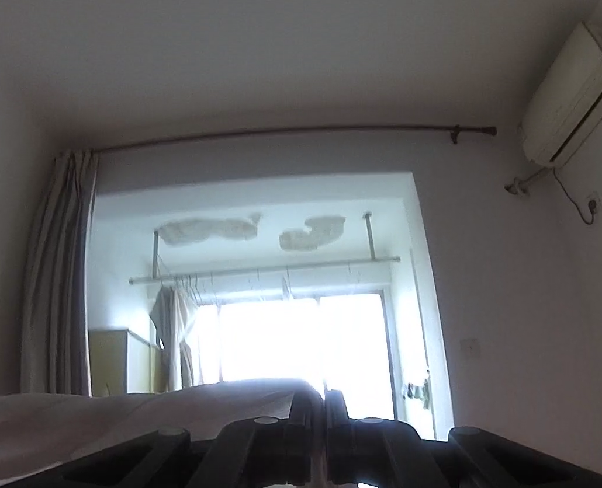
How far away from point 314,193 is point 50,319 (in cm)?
146.1

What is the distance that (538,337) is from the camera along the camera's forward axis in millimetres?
1746

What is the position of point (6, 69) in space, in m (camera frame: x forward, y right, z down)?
(1.574, -1.357, -0.857)

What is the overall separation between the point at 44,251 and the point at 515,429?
2266 millimetres

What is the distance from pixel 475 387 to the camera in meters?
1.670

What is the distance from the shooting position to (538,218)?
2021 mm

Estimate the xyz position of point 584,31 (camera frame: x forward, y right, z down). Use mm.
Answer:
(1365, 1131, -922)

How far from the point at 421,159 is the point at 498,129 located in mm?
541

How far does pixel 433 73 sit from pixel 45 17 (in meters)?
1.748

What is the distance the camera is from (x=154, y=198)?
2229 mm

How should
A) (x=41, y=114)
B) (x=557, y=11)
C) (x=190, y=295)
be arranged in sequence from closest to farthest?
(x=557, y=11)
(x=41, y=114)
(x=190, y=295)

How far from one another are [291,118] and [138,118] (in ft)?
2.587

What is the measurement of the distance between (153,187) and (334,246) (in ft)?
5.209

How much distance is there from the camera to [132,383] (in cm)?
208.8

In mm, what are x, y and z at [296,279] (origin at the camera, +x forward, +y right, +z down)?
(3321, -38, 272)

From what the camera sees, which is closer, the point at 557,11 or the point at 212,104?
the point at 557,11

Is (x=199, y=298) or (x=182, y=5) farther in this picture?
(x=199, y=298)

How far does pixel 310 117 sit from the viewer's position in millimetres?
2216

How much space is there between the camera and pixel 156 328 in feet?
8.730

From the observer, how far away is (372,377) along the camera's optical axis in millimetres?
3399

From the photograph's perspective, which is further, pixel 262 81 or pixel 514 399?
pixel 262 81

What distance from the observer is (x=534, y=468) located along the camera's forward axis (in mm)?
65

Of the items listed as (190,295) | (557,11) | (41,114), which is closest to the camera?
(557,11)
